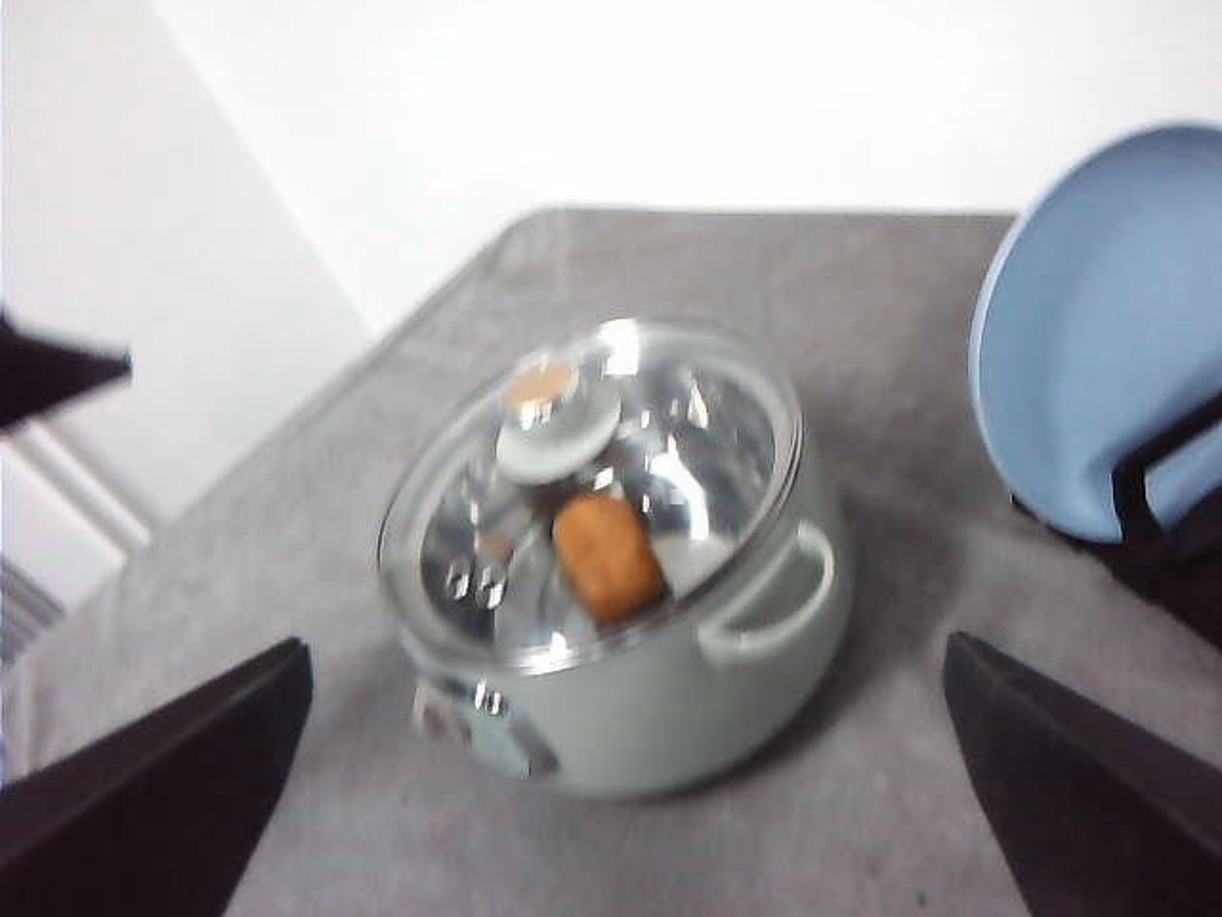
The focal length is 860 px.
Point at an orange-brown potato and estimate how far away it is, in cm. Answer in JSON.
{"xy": [604, 553], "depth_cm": 46.8}
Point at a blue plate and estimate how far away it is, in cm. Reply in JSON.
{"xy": [1096, 325], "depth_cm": 43.7}
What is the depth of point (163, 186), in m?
1.343
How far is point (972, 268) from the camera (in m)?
0.682
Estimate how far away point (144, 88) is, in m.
1.286
